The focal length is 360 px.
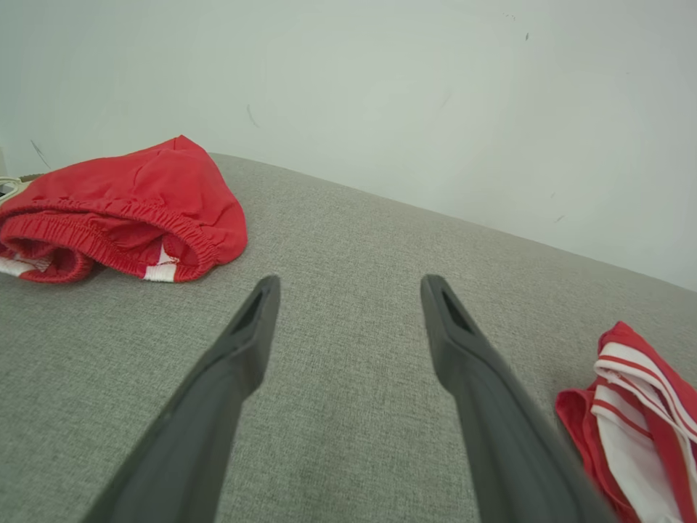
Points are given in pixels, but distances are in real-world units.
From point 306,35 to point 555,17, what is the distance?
34.8 cm

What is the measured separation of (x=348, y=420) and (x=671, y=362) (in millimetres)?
273

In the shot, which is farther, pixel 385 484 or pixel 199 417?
pixel 385 484

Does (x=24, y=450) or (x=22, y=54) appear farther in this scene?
(x=22, y=54)

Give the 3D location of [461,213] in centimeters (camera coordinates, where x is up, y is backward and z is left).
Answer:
(8.2, -60.7, -19.1)

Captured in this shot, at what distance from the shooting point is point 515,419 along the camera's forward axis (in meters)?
0.062

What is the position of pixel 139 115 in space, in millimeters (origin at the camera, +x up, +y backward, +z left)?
(254, -593, 364)

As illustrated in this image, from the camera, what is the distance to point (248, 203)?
33.3cm

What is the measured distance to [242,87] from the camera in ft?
1.812

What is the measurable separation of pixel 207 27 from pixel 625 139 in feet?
2.150

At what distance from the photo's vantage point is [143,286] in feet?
0.721

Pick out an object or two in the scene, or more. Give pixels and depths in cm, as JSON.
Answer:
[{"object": "garment", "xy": [694, 444], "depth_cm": 16.9}]

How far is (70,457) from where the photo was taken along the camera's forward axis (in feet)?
0.471

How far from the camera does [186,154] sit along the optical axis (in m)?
0.269

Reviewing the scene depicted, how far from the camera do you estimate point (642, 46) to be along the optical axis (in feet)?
1.509

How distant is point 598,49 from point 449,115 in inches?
8.47

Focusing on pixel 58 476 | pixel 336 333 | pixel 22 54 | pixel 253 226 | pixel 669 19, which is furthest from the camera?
pixel 22 54

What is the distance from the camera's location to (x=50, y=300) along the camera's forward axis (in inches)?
7.87
